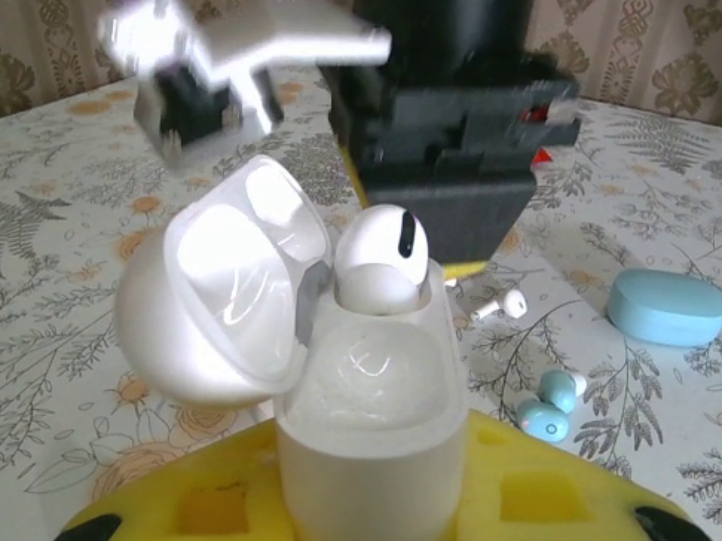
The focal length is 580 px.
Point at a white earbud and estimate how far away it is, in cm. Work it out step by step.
Pixel: (382, 254)
Endpoints: (335, 260), (427, 260)
Span in pixels = 427 - 335 = 92 px
Physical span ≈ 1.4 cm
Distance from the camera = focal length * physical span / span in pixels = 580 * 1.4 / 92 = 8.8 cm
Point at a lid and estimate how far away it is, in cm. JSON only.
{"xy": [247, 251], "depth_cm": 7.0}
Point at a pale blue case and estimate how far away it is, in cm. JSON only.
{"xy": [655, 306], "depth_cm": 29.8}
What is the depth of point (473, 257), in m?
0.205
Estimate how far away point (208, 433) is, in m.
0.247
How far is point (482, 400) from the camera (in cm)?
27.0
